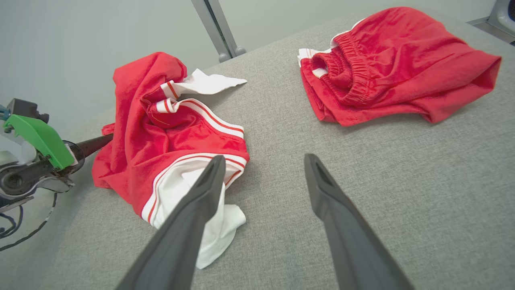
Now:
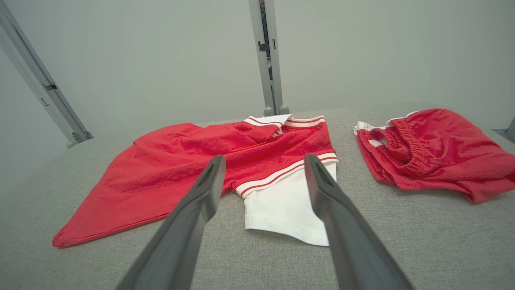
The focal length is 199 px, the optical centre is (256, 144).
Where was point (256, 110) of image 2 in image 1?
[210, 60]
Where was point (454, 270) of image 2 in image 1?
[405, 213]
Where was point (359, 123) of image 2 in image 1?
[301, 51]
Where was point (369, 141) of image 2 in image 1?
[313, 71]
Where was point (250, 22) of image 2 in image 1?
out of view
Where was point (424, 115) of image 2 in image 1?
[375, 21]
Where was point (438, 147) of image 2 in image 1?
[388, 61]
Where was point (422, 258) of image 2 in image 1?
[368, 205]
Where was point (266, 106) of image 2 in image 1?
[219, 53]
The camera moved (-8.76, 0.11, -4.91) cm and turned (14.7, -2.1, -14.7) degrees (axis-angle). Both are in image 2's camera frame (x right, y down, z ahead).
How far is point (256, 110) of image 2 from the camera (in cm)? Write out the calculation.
Same point in image 1: (210, 60)
Lens distortion: small
With the camera's turn undone = (210, 60) rotated by (-14.7, 2.1, 14.7) degrees = (235, 108)
Shift in x = 235 - 256 = -21 px
Pixels from centre = 235 - 256 = -21 px
Depth = (focal length · move right - pixels from centre · move ahead) / shift = (199 · (-8.76) - (-21) · (-4.91)) / (-21) = (-1743.24 - 103.11) / (-21) = -1846.35 / (-21) = 87.9 cm
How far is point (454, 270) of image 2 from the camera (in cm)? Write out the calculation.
Same point in image 1: (405, 213)
Lens distortion: too large to triangulate
Depth ≈ 17.9 cm
